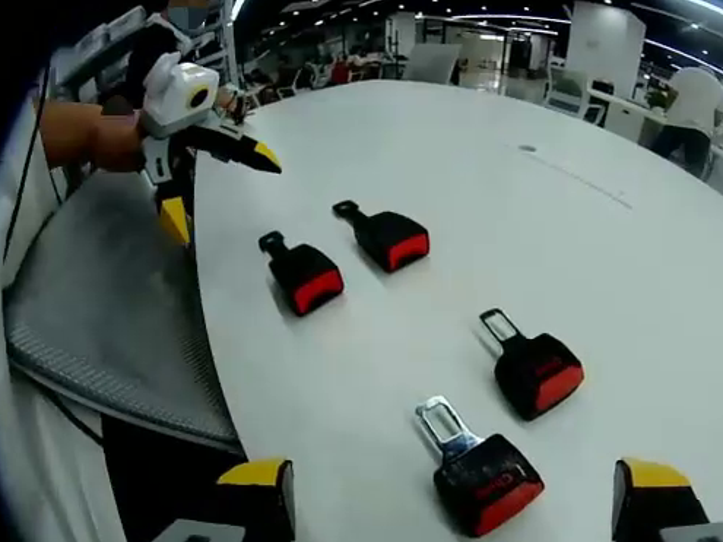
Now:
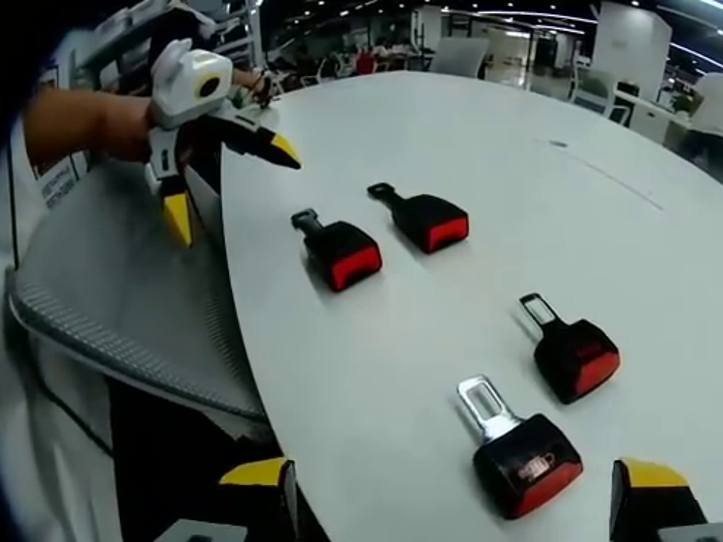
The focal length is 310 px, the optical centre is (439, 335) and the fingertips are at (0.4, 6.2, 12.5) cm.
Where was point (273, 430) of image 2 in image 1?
[245, 453]
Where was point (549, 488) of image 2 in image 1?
[509, 507]
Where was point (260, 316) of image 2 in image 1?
[231, 339]
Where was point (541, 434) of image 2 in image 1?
[499, 454]
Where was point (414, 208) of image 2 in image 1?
[375, 226]
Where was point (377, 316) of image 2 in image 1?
[340, 338]
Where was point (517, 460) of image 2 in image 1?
[477, 480]
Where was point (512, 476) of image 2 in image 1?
[472, 496]
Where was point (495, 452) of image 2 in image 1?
[455, 472]
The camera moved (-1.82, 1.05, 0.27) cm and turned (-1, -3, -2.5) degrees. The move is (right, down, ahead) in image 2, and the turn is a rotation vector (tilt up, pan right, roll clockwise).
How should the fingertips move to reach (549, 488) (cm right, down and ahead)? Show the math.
Match in image 1: (509, 507)
Lens distortion: too large to triangulate
Estimated depth ≈ 15.1 cm
Right of the camera ≈ 6.2 cm
Down from the camera ≈ 8.6 cm
Offset = (right, down, depth) - fingertips = (6.2, 8.6, 15.1) - (0.4, 6.2, 12.5) = (5.8, 2.4, 2.6) cm
Between the fingers? no
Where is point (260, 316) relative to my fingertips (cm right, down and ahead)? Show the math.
Match in image 1: (231, 339)
Lens distortion: too large to triangulate
Estimated depth ≈ 23.8 cm
Right of the camera ≈ -15.6 cm
Down from the camera ≈ -1.7 cm
Offset = (right, down, depth) - fingertips = (-15.6, -1.7, 23.8) - (0.4, 6.2, 12.5) = (-16.0, -7.9, 11.3) cm
Between the fingers? no
